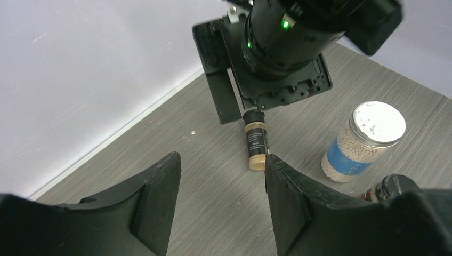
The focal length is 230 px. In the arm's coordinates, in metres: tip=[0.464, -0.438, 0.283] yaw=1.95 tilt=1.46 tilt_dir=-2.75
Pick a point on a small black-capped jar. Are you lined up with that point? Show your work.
Small black-capped jar: pixel (253, 116)
Where the gripper would land if it went straight down: (241, 230)
Gap right in the image ≈ 0.031 m
Gap up in the image ≈ 0.180 m
Image right, in the arm's axes = (cos(yaw), sin(yaw)) = (cos(1.95), sin(1.95)) = (-0.370, 0.929)
Image up, in the arm's axes = (-sin(yaw), cos(yaw)) = (-0.929, -0.370)
Move = gap right × image right + gap up × image up = 0.031 × (-0.370, 0.929) + 0.180 × (-0.929, -0.370) = (-0.179, -0.038) m
Goal = tip + move = (0.464, -0.438) + (-0.179, -0.038) = (0.285, -0.476) m
Distance to move = √((-0.179)² + (-0.038)²) = 0.183 m
Lined up (within 0.02 m)? 0.183 ≥ 0.02, so no
